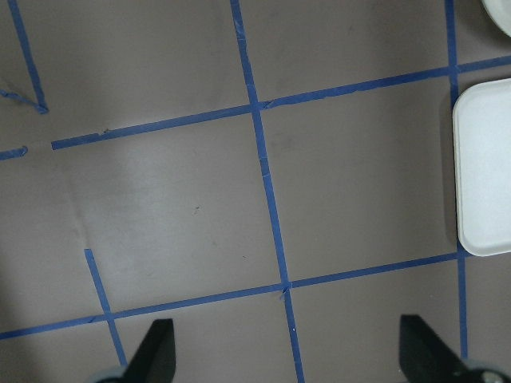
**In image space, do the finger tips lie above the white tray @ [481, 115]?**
no

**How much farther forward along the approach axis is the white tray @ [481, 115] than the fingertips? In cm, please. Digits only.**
30.8

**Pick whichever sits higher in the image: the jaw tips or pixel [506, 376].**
the jaw tips

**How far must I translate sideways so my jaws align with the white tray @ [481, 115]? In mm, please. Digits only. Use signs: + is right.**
261

